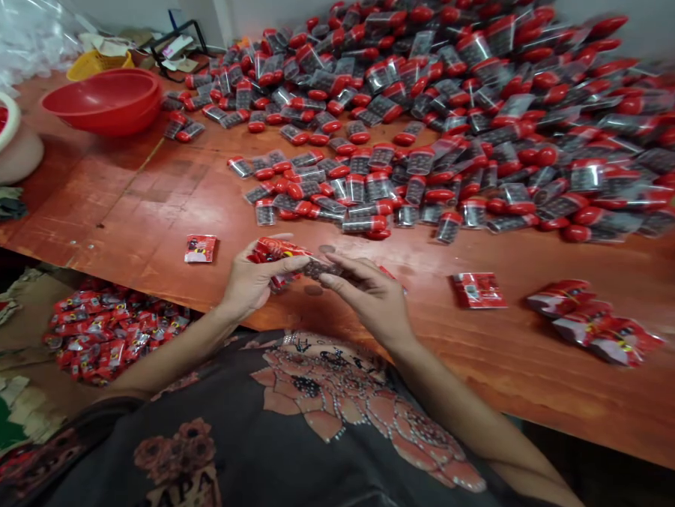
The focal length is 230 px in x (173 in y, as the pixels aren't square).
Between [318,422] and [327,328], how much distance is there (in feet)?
0.747

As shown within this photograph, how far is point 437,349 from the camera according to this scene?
42.7cm

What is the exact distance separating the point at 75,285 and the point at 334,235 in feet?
2.485

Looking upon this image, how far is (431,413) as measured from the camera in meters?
0.299

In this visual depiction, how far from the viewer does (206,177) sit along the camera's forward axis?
45.7 centimetres

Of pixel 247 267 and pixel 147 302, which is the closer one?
pixel 247 267

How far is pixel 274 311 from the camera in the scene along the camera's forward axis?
385mm

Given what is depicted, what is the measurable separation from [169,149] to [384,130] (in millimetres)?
488

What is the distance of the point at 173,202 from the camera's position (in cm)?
42.7

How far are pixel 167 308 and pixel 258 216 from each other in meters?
0.387

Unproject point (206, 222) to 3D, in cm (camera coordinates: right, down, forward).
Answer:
(-25.6, -8.3, 41.9)

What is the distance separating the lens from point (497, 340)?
0.452 m

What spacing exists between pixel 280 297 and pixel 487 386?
0.337 metres

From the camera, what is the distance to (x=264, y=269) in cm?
25.4

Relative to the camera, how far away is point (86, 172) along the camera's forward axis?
0.409m

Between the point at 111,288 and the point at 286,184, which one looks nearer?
the point at 286,184

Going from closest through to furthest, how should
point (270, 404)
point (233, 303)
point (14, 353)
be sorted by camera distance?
point (270, 404) < point (233, 303) < point (14, 353)

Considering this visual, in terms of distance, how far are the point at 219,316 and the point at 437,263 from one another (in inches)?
14.78

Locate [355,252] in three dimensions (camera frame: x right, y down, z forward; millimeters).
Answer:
(27, -1, 456)

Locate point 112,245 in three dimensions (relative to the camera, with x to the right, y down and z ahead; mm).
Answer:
(-458, -23, 371)

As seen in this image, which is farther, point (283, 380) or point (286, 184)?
point (286, 184)

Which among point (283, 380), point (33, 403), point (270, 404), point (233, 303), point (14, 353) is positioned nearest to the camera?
point (270, 404)

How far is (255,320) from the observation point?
37.6 cm
